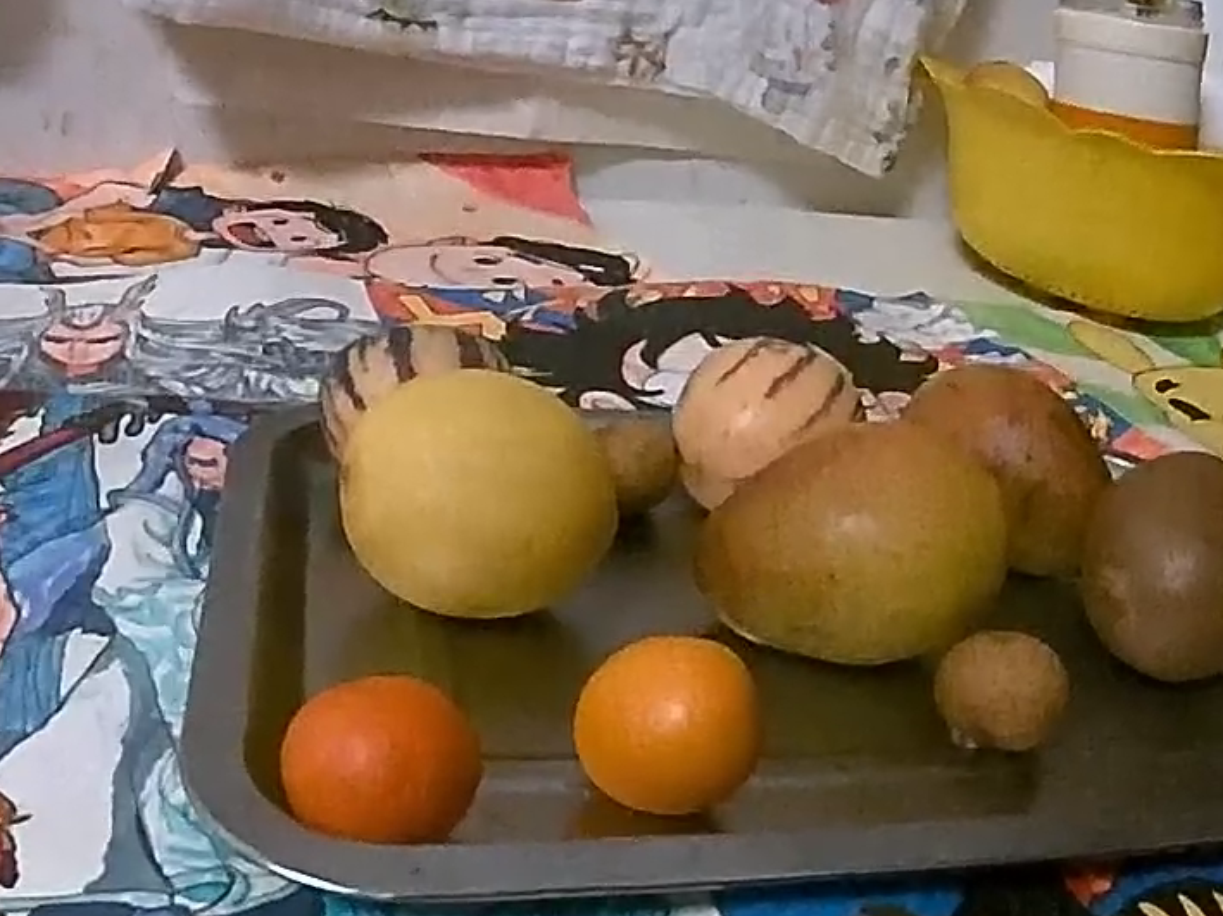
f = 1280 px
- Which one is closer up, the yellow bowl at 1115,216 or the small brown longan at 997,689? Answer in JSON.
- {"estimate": "small brown longan"}
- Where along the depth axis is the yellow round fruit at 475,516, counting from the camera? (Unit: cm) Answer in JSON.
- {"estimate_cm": 26.8}
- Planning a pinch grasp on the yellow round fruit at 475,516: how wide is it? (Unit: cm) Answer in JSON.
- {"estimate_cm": 6.1}
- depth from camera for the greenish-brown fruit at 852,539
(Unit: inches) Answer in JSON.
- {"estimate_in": 10.3}
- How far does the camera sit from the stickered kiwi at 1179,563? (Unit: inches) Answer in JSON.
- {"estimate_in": 10.4}
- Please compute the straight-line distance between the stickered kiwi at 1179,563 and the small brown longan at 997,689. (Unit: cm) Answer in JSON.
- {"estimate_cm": 6.6}
